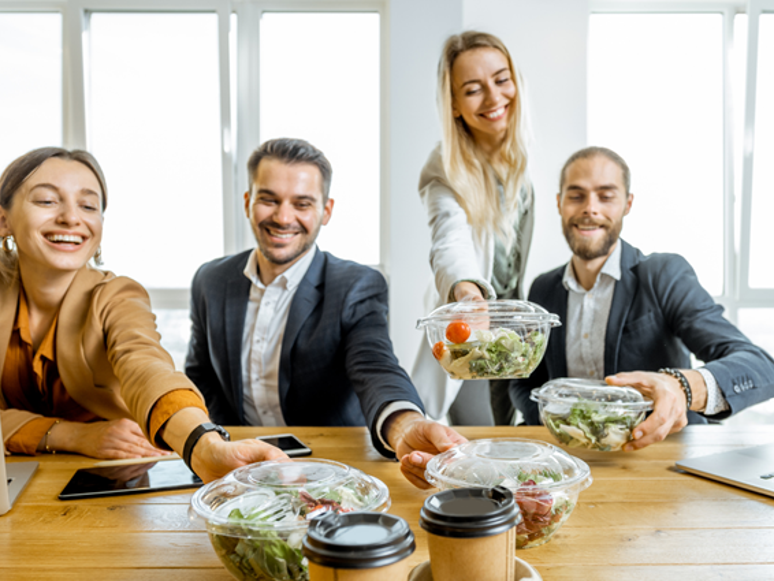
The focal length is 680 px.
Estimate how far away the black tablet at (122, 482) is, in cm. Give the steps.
Edge pixels: (59, 495), (203, 482)
Actual span ≈ 26.3 cm
Span in pixels = sqrt((203 - 59)^2 + (495 - 482)^2) = 145 px
Distance = focal length * actual span / span in pixels = 680 * 26.3 / 145 = 123.3 cm
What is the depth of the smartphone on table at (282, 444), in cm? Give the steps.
Edge pixels: (256, 439), (311, 453)
Actual span ≈ 12.3 cm
Span in pixels = sqrt((311 - 256)^2 + (453 - 439)^2) = 57 px
Distance = focal length * actual span / span in pixels = 680 * 12.3 / 57 = 146.7 cm
